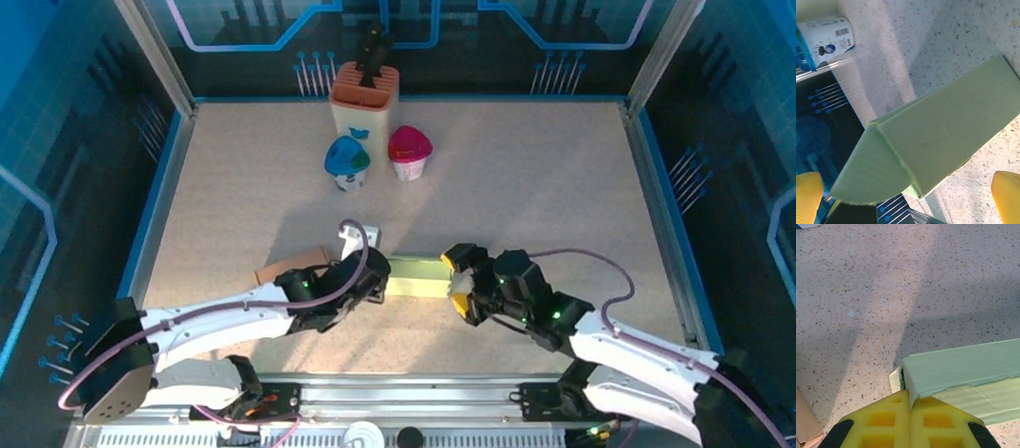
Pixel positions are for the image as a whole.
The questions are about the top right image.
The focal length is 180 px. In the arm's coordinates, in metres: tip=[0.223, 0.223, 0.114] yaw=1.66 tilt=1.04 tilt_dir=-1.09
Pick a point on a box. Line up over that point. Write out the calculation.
Box: pixel (950, 126)
Spot straight below the gripper: (906, 181)
Error right in the picture ≈ -0.007 m (measured parallel to the ground, though from here the point appears right of the landing spot)
Error up in the picture ≈ 0.016 m
Picture right, in the arm's axes = (cos(yaw), sin(yaw)) = (cos(1.66), sin(1.66)) = (-0.089, 0.996)
Picture up, in the arm's axes = (-sin(yaw), cos(yaw)) = (-0.996, -0.089)
Move = error right * picture right + error up * picture up = -0.007 * (-0.089, 0.996) + 0.016 * (-0.996, -0.089) = (-0.015, -0.008) m
Target = tip + move = (0.223, 0.223) + (-0.015, -0.008) = (0.208, 0.215) m
Distance to move = sqrt((-0.015)^2 + (-0.008)^2) = 0.017 m
Already lined up (within 0.02 m)? 0.017 < 0.02, so yes
